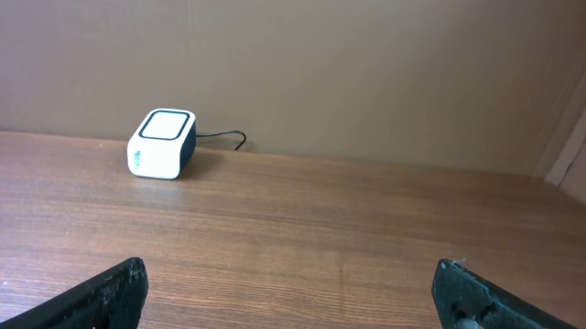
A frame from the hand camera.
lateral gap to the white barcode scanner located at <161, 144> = Left: 21.4 centimetres.
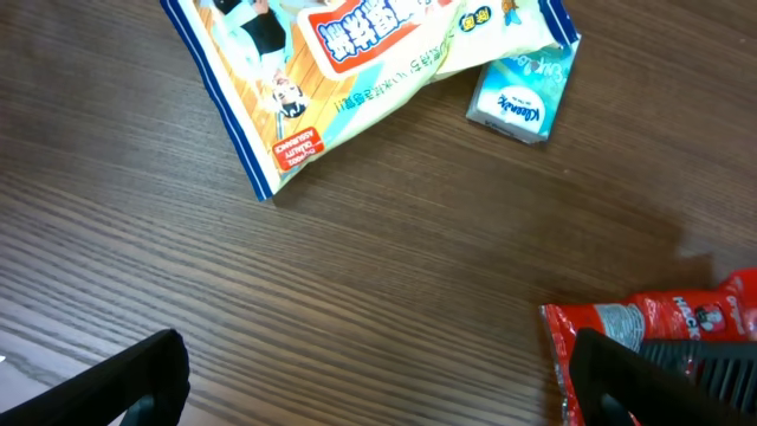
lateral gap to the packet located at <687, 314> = Right: 21.4 centimetres.
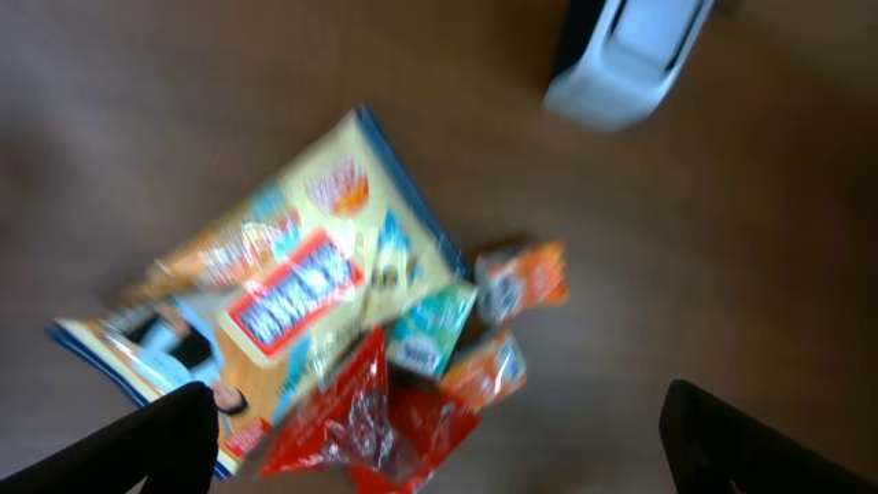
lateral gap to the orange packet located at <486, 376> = Right: 3.8 centimetres.
